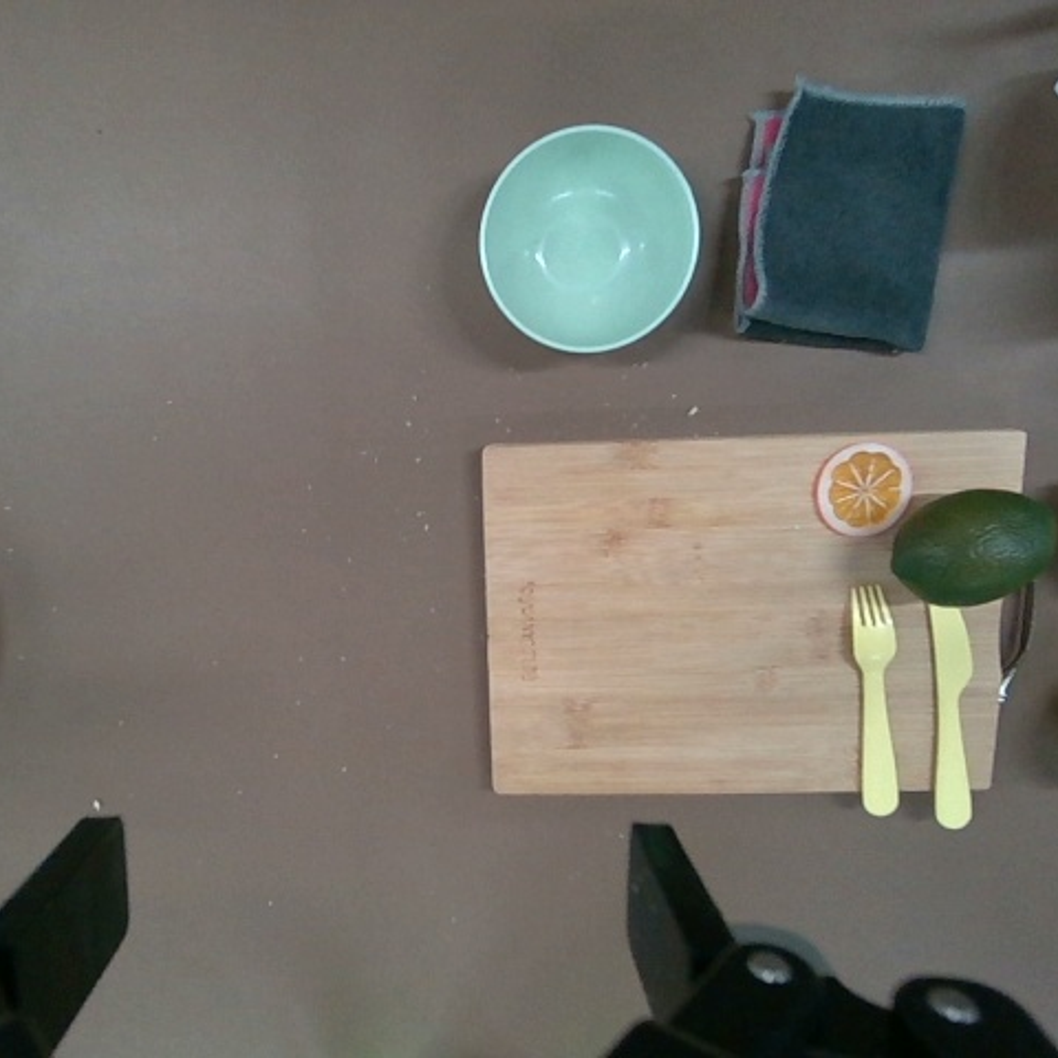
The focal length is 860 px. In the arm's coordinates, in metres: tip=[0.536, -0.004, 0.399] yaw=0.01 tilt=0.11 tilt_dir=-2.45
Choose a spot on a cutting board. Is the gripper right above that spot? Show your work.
Cutting board: at (668, 578)
Where the gripper would land: (471, 510)
Error right in the image ~ 0.126 m
Error up in the image ~ -0.042 m
Image right, in the arm's axes = (cos(yaw), sin(yaw)) = (cos(0.01), sin(0.01)) = (1.000, 0.010)
Image up, in the arm's axes = (-sin(yaw), cos(yaw)) = (-0.010, 1.000)
Move = error right * image right + error up * image up = 0.126 * (1.000, 0.010) + (-0.042) * (-0.010, 1.000) = (0.126, -0.041) m
Goal = tip + move = (0.536, -0.004) + (0.126, -0.041) = (0.662, -0.045) m
Distance to move = sqrt(0.126**2 + (-0.041)**2) = 0.133 m
Lined up (within 0.02 m)? 0.133 >= 0.02, so no
